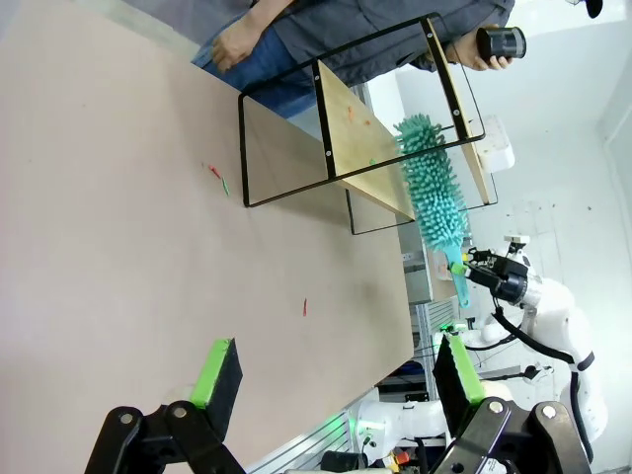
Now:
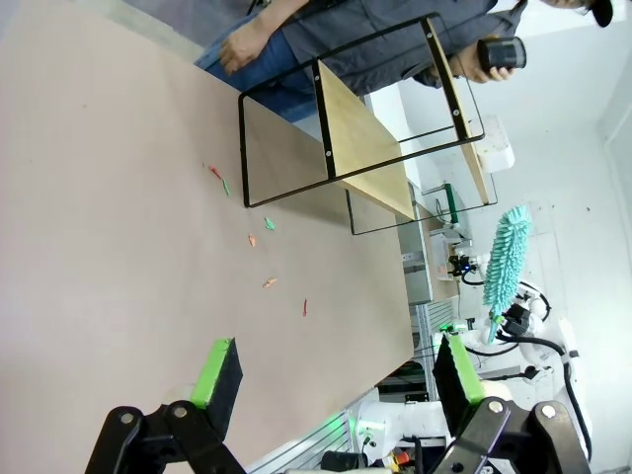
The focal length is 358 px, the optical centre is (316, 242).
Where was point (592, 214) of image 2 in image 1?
[593, 214]
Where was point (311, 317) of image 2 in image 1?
[311, 317]
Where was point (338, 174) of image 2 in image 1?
[338, 174]
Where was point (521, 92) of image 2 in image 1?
[522, 91]
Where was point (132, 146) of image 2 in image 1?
[131, 146]
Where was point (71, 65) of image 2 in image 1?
[70, 65]
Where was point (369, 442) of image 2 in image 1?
[369, 442]
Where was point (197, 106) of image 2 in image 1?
[197, 105]
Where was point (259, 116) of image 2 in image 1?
[258, 115]
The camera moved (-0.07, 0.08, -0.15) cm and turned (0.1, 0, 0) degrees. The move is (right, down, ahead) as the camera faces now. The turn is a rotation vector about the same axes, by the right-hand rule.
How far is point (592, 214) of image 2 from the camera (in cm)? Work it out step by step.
In image 1: (593, 214)
Lens distortion: too large to triangulate
Estimated depth ≈ 275.4 cm
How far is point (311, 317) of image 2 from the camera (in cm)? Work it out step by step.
In image 1: (311, 317)
Lens distortion: small
With the camera's turn undone = (311, 317) rotated by (-0.1, 0, 0) degrees = (311, 318)
Disparity in y = 318 - 317 = 1 px, too small to triangulate
Estimated depth ≈ 65.2 cm
